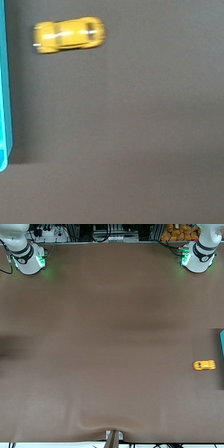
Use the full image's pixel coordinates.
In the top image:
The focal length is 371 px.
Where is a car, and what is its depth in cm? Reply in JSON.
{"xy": [69, 33], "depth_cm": 57.5}
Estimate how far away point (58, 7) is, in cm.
59.1
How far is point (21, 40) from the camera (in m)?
0.602
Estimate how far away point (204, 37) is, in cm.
59.6
